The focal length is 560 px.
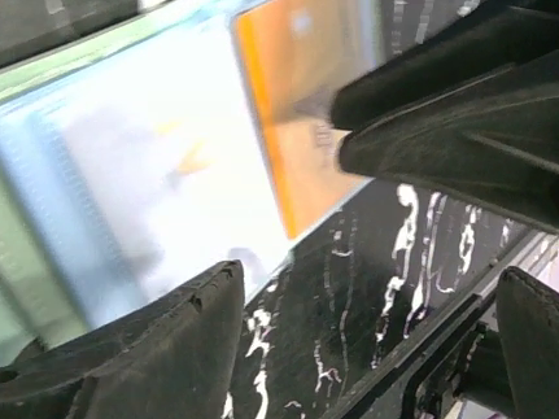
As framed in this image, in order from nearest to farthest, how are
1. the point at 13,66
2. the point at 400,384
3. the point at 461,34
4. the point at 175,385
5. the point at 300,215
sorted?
the point at 175,385, the point at 13,66, the point at 461,34, the point at 300,215, the point at 400,384

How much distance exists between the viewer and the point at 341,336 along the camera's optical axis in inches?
11.20

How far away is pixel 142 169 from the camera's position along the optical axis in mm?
154

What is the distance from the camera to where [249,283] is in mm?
200

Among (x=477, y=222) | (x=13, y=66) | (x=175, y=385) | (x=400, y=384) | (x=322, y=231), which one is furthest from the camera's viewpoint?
(x=477, y=222)

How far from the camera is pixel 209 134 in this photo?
0.553 ft

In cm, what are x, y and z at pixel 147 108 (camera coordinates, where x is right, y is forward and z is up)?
(-3.3, 15.2, 2.6)

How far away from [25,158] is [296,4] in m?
0.097

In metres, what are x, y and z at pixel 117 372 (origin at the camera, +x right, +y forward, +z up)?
(-0.022, 0.084, -0.023)

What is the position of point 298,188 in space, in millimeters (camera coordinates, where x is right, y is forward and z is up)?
(8, 205, 8)

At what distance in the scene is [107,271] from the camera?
15.5 cm

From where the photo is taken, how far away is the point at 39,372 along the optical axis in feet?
0.271

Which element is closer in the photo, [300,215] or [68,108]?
[68,108]

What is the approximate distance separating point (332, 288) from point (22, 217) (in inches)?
6.13

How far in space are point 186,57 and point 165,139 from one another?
2.3 cm

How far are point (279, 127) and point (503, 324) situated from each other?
0.097 meters

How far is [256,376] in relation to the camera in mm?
236

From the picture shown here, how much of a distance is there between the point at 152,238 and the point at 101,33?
0.055m

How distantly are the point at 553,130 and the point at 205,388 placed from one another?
0.117 metres

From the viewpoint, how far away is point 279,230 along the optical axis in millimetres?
204

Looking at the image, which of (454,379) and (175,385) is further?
(454,379)

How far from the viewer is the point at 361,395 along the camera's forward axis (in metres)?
0.327

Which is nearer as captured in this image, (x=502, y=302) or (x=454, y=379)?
(x=502, y=302)
